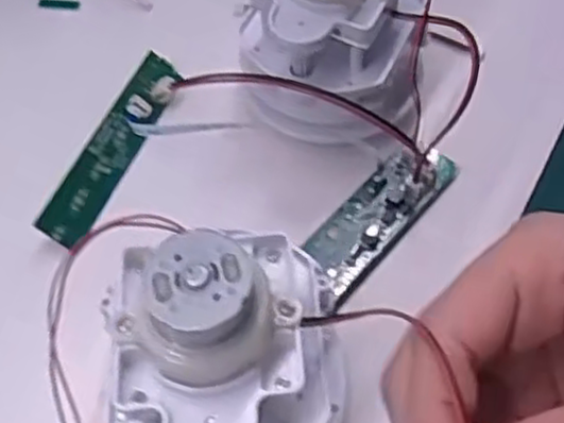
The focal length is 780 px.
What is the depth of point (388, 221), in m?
0.26
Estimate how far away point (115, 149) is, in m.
0.28
